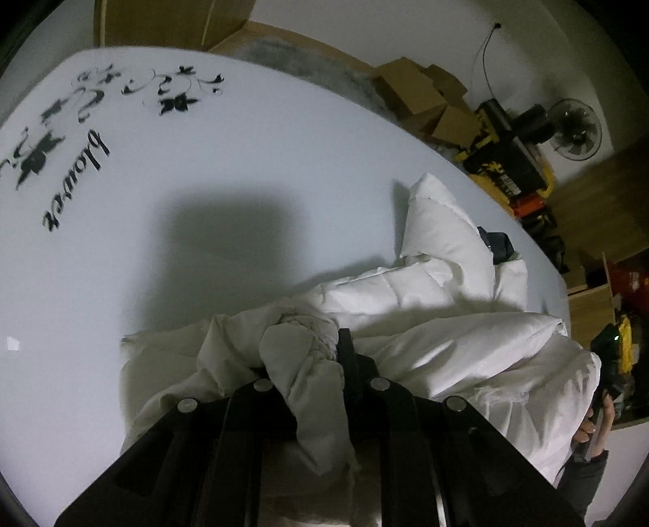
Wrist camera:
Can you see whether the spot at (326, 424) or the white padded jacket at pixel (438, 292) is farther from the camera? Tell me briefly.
The more distant is the white padded jacket at pixel (438, 292).

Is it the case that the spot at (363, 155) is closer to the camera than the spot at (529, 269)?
Yep

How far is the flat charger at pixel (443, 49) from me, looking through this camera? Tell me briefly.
I don't see the flat charger anywhere in the frame.

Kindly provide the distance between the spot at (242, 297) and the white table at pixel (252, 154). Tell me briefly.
It's about 12.5 centimeters.

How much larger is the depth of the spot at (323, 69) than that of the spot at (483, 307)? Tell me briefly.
69.7 centimeters farther.

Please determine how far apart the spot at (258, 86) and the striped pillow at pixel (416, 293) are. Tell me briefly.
I can't spot any striped pillow.

